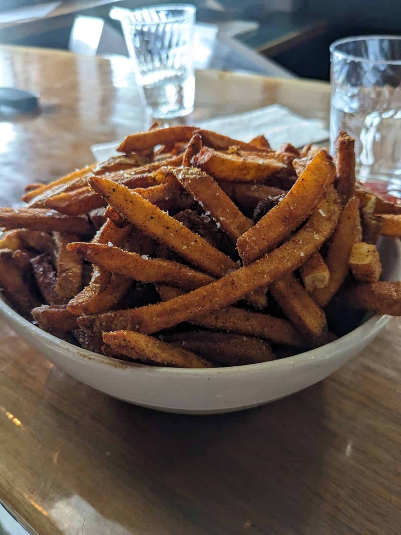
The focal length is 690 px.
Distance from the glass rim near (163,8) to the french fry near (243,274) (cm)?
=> Approximately 46.0 cm.
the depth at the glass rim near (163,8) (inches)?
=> Approximately 28.0 in.
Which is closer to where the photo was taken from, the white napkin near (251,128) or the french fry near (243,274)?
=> The french fry.
